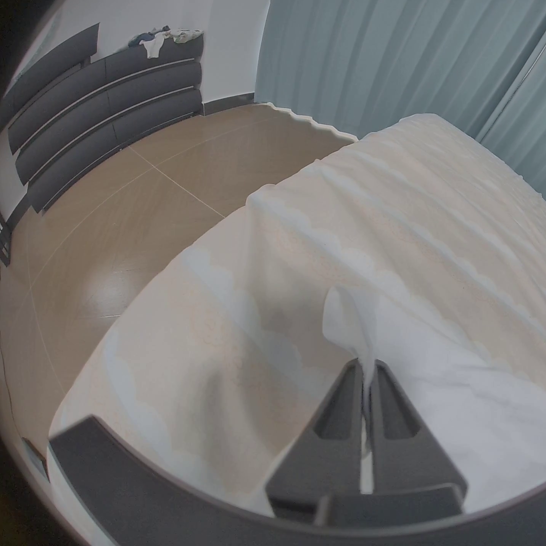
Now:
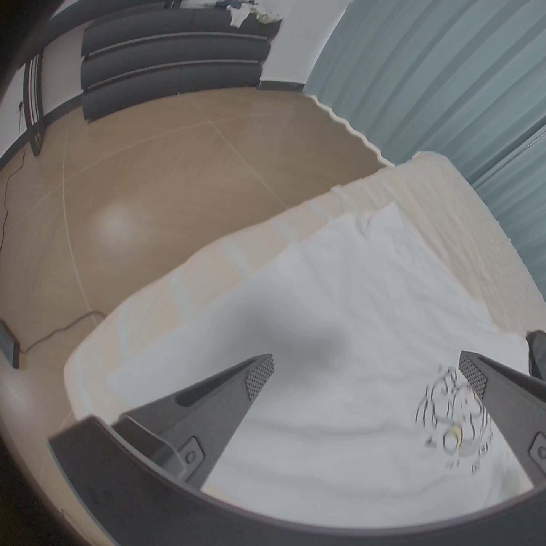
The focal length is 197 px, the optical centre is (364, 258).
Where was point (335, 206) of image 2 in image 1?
[245, 239]
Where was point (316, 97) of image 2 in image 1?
[271, 103]
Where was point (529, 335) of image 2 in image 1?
out of view
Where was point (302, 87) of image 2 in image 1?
[252, 96]
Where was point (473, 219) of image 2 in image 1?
[503, 181]
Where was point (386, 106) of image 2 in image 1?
[348, 84]
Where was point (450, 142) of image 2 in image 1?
[434, 101]
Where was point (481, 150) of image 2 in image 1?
[473, 99]
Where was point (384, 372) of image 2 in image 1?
out of view
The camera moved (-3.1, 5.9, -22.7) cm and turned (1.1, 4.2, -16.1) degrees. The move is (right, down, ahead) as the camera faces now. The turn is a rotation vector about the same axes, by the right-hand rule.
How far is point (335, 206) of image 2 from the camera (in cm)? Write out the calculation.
Match in image 1: (245, 239)
Lens distortion: too large to triangulate
Depth ≈ 34.1 cm
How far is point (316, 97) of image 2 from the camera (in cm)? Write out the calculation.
Match in image 1: (271, 103)
Lens distortion: too large to triangulate
Depth ≈ 142.2 cm
